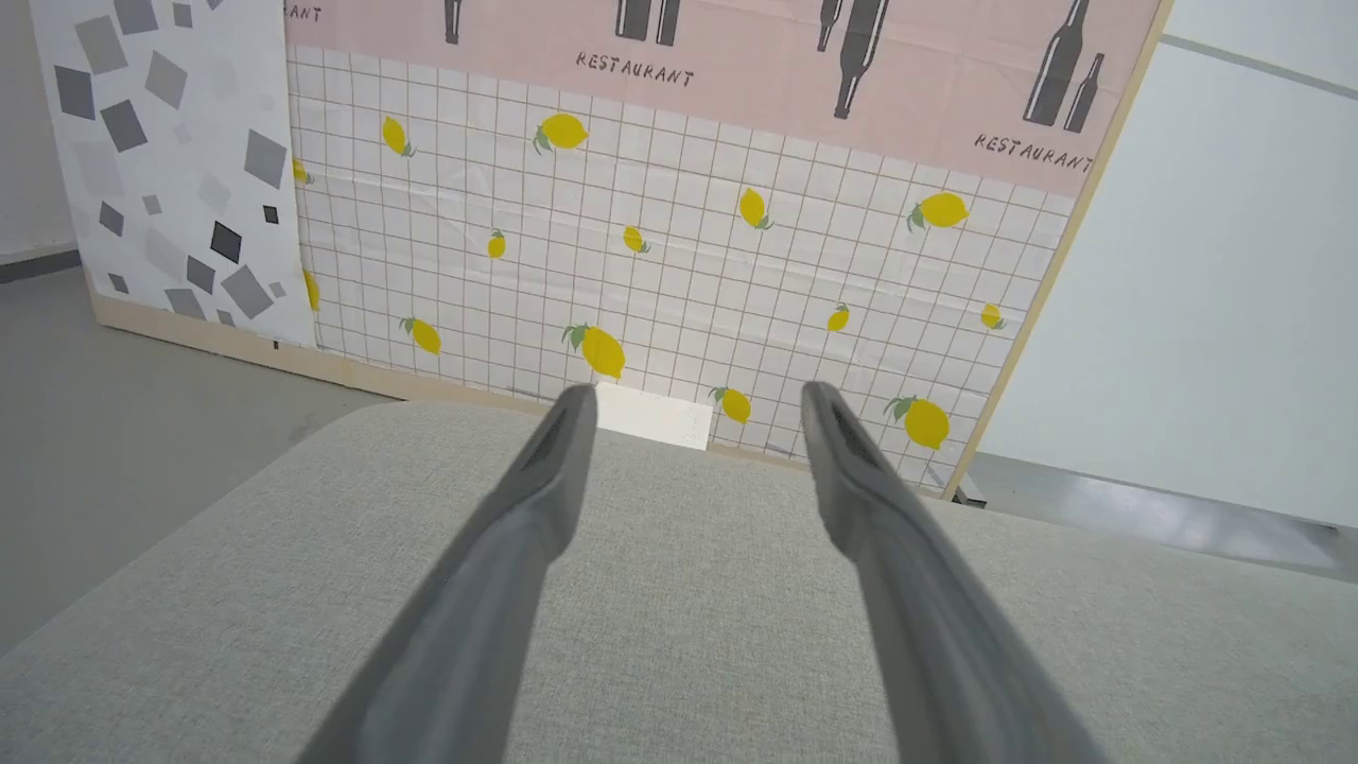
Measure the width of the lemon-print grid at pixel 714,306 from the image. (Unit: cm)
Roughly 44.8 cm.
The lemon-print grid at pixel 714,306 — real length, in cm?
Roughly 120.4 cm.
